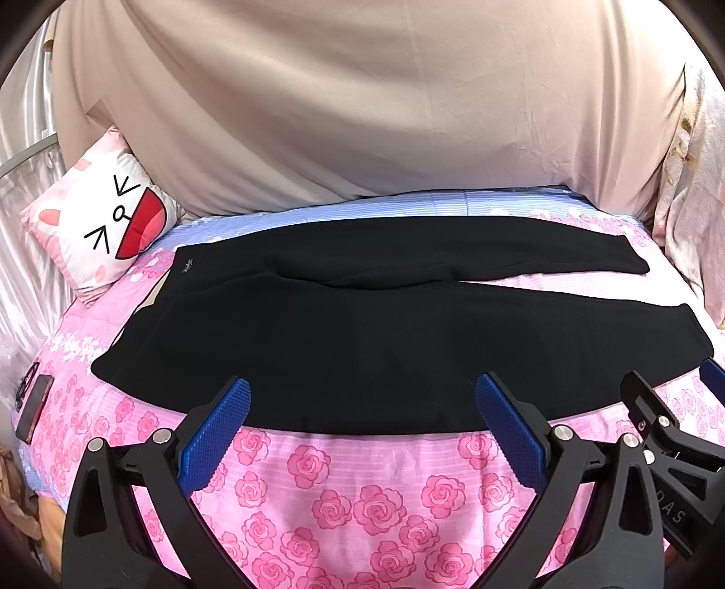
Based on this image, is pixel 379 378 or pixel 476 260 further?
pixel 476 260

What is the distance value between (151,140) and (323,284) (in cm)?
55.0

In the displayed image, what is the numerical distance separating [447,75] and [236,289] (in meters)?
0.43

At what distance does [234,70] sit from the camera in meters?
0.30

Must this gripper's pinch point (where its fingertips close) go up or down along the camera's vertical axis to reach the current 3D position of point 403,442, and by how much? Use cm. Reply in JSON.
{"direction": "down", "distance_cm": 8.4}

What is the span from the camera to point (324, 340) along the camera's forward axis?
277 millimetres

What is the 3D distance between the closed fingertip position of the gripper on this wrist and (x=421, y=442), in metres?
0.12

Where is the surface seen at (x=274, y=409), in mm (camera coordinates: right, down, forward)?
(-77, 103, 225)

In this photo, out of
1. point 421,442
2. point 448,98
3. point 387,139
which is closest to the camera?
point 421,442

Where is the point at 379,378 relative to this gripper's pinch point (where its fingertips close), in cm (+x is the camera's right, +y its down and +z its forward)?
(1.6, 4.0, 10.8)

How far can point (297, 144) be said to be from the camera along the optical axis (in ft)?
1.41

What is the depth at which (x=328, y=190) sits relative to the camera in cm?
53.7

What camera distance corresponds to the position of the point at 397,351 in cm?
25.8

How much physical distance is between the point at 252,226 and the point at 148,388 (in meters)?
0.40

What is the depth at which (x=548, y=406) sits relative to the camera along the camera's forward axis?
0.19 metres

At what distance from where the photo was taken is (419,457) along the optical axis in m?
0.19

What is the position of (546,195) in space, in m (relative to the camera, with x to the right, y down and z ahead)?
(0.415, -0.222, 0.498)

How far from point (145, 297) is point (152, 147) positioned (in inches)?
14.04

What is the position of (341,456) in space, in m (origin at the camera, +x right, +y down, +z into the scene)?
(-0.016, 0.129, 0.195)

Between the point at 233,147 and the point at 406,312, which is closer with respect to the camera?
the point at 406,312

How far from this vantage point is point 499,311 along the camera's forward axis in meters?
0.28

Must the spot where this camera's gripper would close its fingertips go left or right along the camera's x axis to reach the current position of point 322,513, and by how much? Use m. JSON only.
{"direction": "left", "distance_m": 0.028}

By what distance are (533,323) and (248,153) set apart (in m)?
0.55

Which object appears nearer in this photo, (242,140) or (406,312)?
(406,312)

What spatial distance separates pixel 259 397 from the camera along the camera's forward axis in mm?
233

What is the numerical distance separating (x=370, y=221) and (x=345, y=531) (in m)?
0.43

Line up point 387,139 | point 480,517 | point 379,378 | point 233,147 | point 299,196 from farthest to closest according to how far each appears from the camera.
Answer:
point 299,196, point 233,147, point 387,139, point 379,378, point 480,517
